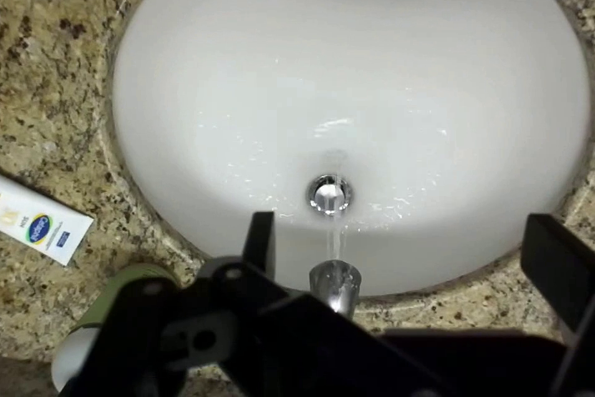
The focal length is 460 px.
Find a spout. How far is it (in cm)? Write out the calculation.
Location: (334, 277)
Opposite edges: (310, 271), (358, 296)
Size in pixels = sqrt((358 - 310)^2 + (296 - 271)^2) = 54 px
True size ≈ 4.3 cm
Depth = focal length * true size / size in pixels = 460 * 4.3 / 54 = 36.6 cm
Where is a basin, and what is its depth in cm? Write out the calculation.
Location: (376, 65)
Opposite edges: (114, 121), (591, 121)
Size in pixels = 591 - 114 = 477 px
True size ≈ 40.4 cm
Depth = focal length * true size / size in pixels = 460 * 40.4 / 477 = 39.0 cm
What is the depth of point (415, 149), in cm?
40.3
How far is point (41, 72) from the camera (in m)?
0.38
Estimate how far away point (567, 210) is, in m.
0.40
